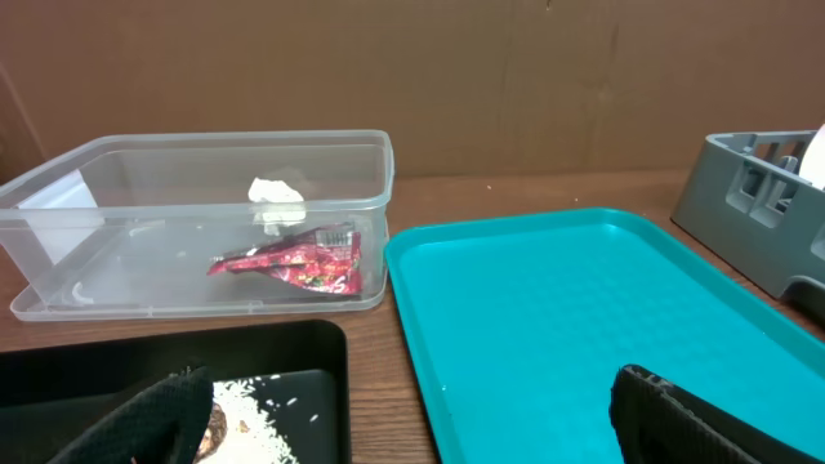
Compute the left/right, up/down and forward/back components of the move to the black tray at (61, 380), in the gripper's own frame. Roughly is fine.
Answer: left: 23 cm, down: 14 cm and forward: 13 cm
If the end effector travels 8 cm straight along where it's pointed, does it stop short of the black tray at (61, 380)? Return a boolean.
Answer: true
